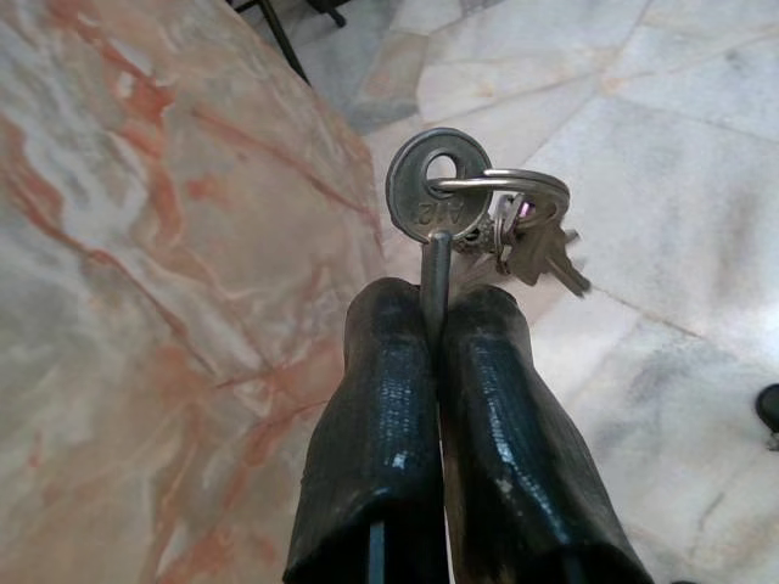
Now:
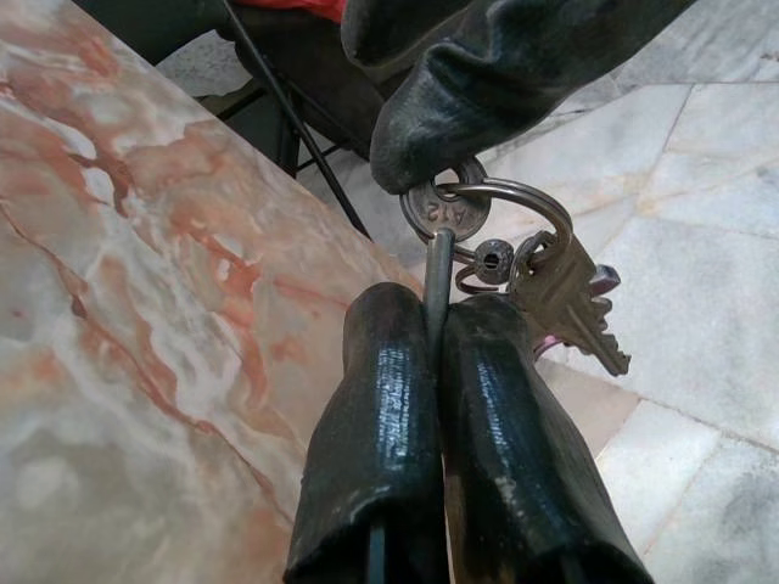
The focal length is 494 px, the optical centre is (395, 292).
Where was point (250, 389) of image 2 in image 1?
[159, 225]
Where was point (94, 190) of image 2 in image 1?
out of view
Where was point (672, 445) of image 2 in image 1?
[596, 324]
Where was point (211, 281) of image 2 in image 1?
[107, 95]
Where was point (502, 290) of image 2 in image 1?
moved
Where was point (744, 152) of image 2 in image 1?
[718, 32]
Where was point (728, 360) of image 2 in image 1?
[661, 247]
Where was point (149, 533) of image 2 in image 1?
[30, 360]
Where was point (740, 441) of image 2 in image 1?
[657, 322]
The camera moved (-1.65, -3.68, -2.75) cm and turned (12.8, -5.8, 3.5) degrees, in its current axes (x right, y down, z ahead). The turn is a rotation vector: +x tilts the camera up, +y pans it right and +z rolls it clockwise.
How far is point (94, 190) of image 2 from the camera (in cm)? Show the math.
Same point in image 1: out of view, so can't triangulate
Estimated depth ≈ 35.0 cm
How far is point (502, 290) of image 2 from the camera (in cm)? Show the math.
Same point in image 1: it moved, so can't triangulate
Estimated depth ≈ 10.9 cm
